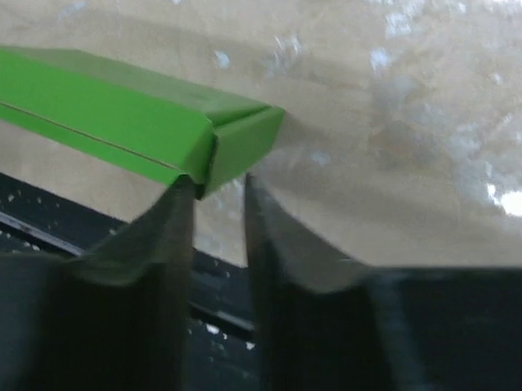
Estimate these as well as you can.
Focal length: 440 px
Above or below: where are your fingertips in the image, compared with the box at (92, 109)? below
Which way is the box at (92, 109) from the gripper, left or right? left
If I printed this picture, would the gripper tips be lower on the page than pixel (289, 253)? no
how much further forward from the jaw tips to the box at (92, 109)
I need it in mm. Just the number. 22
